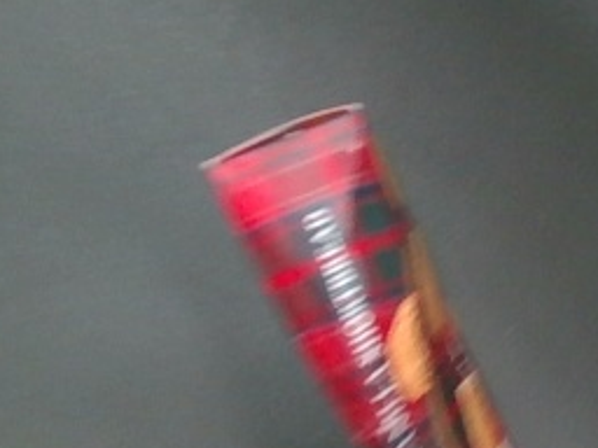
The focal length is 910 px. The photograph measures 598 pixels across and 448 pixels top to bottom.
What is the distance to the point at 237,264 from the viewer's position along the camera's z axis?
337mm

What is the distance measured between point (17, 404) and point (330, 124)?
0.173m

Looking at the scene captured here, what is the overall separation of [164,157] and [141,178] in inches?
0.44

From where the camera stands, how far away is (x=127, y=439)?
1.111 ft

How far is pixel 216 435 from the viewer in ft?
1.102

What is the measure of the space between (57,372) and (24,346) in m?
0.014

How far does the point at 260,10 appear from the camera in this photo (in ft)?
1.113

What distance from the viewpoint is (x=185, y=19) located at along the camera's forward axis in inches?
13.45

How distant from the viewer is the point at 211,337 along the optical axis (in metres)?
0.337

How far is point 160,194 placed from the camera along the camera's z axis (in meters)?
0.340

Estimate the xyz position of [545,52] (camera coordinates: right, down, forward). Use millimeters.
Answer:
(90, -63, 329)

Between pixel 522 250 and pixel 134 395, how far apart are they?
150mm

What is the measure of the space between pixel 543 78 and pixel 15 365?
0.710ft

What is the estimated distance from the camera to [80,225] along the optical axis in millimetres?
343

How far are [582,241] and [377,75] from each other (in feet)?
0.317

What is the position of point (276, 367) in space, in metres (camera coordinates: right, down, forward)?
(-0.007, 0.053, 0.335)

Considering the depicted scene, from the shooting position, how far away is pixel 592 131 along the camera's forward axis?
32.7 centimetres

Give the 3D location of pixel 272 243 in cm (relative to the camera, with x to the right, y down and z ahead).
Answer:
(-0.6, 0.5, 23.7)
